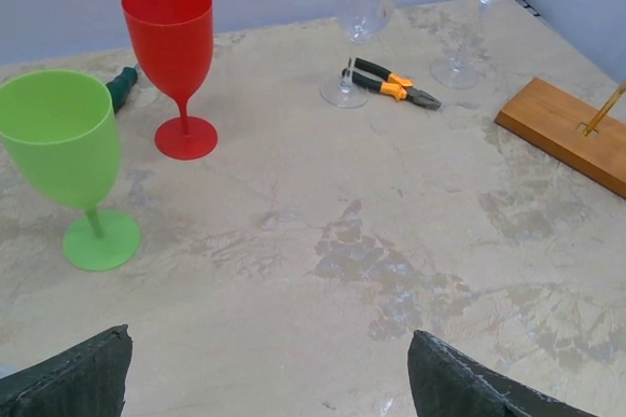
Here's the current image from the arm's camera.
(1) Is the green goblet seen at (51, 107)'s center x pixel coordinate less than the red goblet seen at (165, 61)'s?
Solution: yes
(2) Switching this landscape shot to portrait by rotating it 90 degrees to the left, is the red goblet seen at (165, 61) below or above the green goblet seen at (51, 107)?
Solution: above
